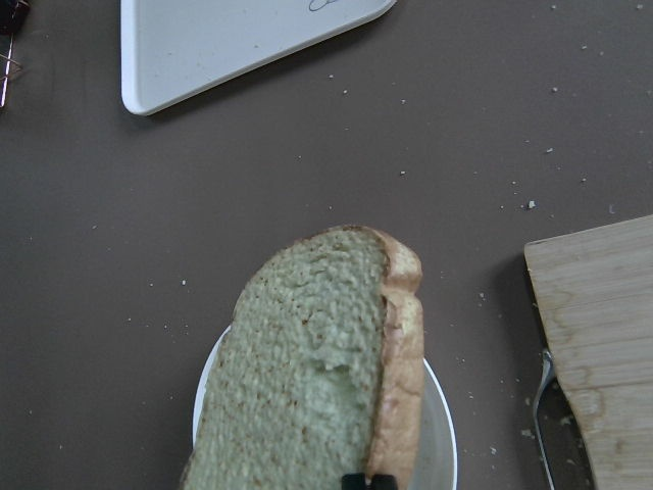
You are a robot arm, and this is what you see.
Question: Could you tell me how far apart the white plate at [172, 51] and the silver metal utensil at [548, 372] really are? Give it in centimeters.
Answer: 44.1

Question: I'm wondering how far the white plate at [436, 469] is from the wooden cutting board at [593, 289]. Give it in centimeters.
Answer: 14.5

